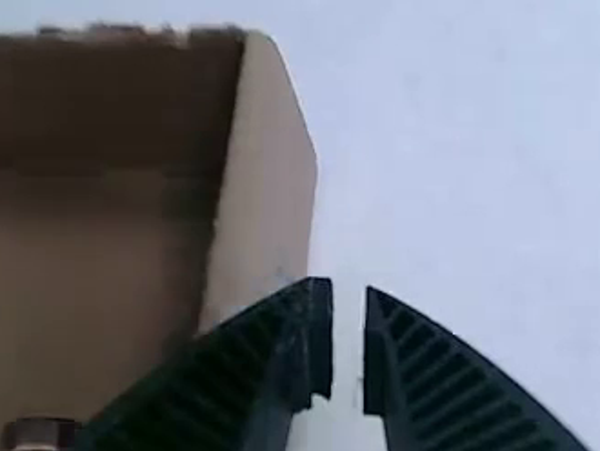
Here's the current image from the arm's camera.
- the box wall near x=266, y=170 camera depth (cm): 15.7
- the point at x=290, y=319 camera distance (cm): 12.6
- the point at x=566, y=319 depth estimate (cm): 16.9
